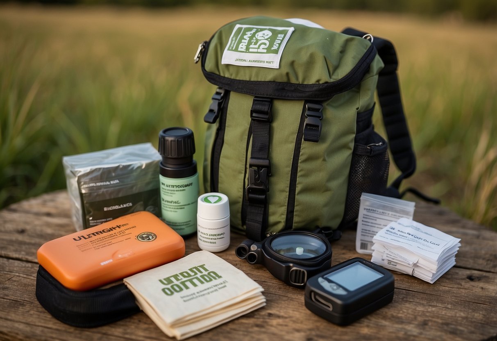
For real, which is bigger: the orange plastic first aid case or the white jar?
Answer:
The orange plastic first aid case.
Is the white jar small enough across to fit a 7 centimetres opening?
Answer:
Yes.
Give me the width of the handheld gps device, please. Use cm. Roughly is fine. Don't use digits.
Answer:
Eight centimetres.
I'm curious how long the green bottle is. Use cm. Roughly is fine. Don't use digits.
Answer:
Seventeen centimetres.
Which would the camera see as farther away: the gray pouch in plastic bag or the handheld gps device?
Answer:
The gray pouch in plastic bag.
What's the green bottle's width in cm? Roughly is fine. Don't use digits.
Answer:
Six centimetres.
